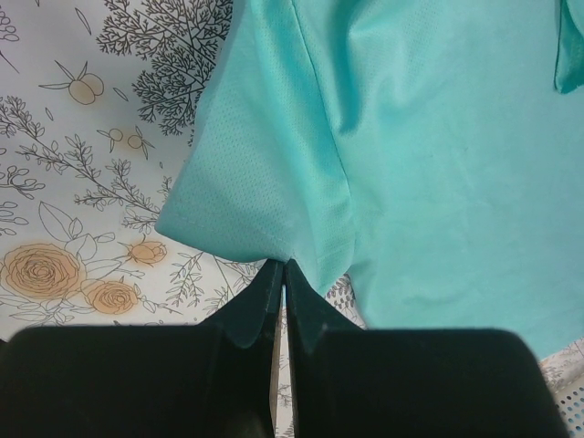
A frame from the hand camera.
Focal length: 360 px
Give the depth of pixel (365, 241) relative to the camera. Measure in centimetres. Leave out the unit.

24.6

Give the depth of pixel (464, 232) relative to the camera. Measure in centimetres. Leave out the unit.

28.6

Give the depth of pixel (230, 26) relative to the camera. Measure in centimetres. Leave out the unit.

14.8

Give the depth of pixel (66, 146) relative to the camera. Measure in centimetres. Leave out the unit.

16.7

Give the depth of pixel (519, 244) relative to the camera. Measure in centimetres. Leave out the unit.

31.9

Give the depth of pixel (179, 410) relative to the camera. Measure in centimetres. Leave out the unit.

2.8

